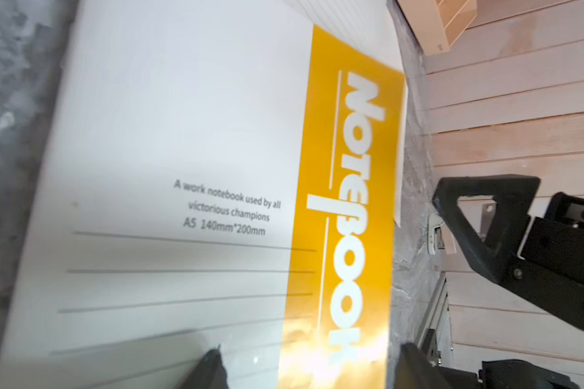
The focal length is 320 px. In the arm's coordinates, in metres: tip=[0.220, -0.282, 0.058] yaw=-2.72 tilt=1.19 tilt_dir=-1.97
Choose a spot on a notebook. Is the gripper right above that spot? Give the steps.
Notebook: pixel (211, 229)
Going straight down, the gripper lands at: (243, 346)
Error right in the image ≈ -0.017 m
Error up in the image ≈ 0.036 m
Image right, in the arm's axes = (cos(yaw), sin(yaw)) = (cos(-2.72), sin(-2.72)) = (-0.912, -0.409)
Image up, in the arm's axes = (-sin(yaw), cos(yaw)) = (0.409, -0.912)
Move = error right × image right + error up × image up = -0.017 × (-0.912, -0.409) + 0.036 × (0.409, -0.912) = (0.030, -0.026) m
New position = tip + move = (0.220, -0.282) + (0.030, -0.026) = (0.250, -0.308) m
Length of the move = √(0.030² + (-0.026)²) = 0.040 m
Lined up (within 0.02 m)? 0.040 ≥ 0.02, so no
